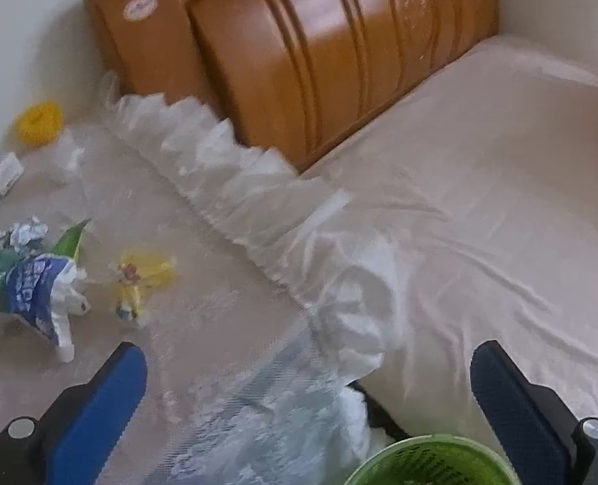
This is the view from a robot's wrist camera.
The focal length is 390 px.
- Which is closest to the camera between pixel 448,353 and pixel 488,49?
- Of pixel 448,353 and pixel 488,49, the lower depth value goes to pixel 448,353.
- what is distance of pixel 235,186 to the camera
(in centimeters) Roughly is fine.
- The distance between the camera and pixel 235,186 comes out to 37 cm.
- How far from the camera would you say pixel 95,217 is? (in centimeters) Roughly is fine.
- The camera sees pixel 95,217 at a depth of 39 cm.
- how far away is pixel 100,240 from the camera in this shot
(in centimeters) Roughly is fine.
- The depth of pixel 100,240 is 37 cm.
- I need to know if pixel 362,246 is closer than 40 cm to the camera. True or false?
- true
- Find the distance between pixel 393,273 and the camera. (in centimeters) Roughly is fine.
- The camera sees pixel 393,273 at a depth of 33 cm.
